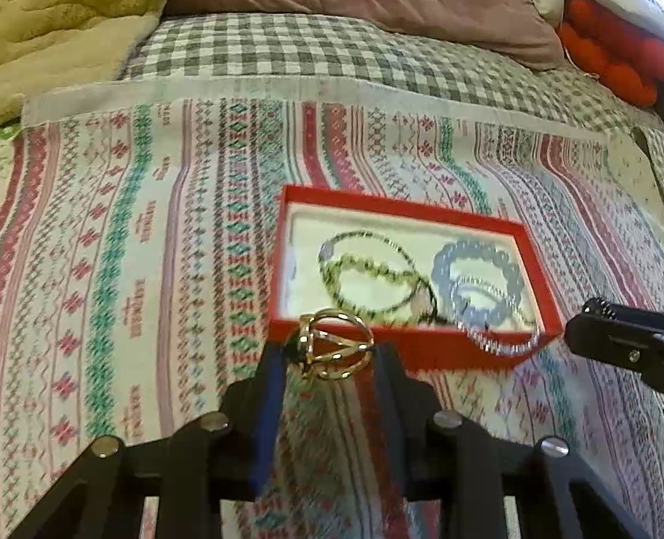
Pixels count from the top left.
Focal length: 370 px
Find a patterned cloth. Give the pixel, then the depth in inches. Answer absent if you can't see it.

x=106, y=274, 8.2 inches

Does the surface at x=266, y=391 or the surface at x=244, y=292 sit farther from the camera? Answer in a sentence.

When the surface at x=266, y=391 and the surface at x=244, y=292 are compared by camera distance, the farther is the surface at x=244, y=292.

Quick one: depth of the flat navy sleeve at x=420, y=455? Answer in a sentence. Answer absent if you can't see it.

absent

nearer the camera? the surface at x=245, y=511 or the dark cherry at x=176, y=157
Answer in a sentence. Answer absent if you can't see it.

absent

